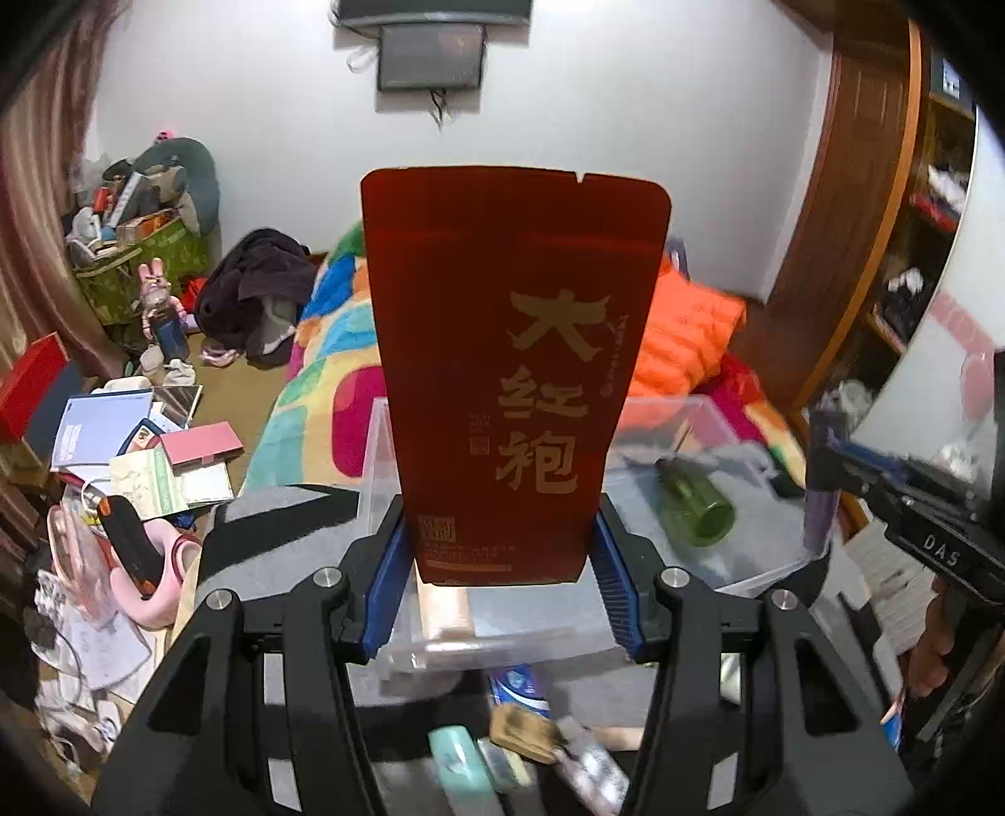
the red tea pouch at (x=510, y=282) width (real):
52 millimeters.
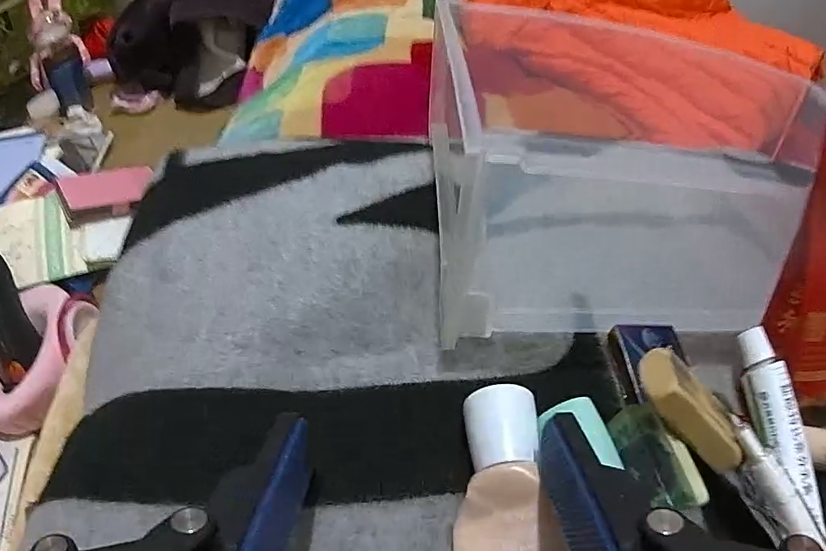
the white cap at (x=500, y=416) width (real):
20 millimeters.
